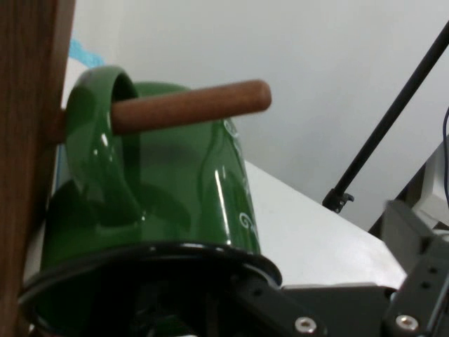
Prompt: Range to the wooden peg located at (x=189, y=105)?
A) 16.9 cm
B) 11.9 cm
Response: B) 11.9 cm

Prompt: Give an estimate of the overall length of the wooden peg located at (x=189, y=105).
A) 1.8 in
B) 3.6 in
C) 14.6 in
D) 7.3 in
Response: A) 1.8 in

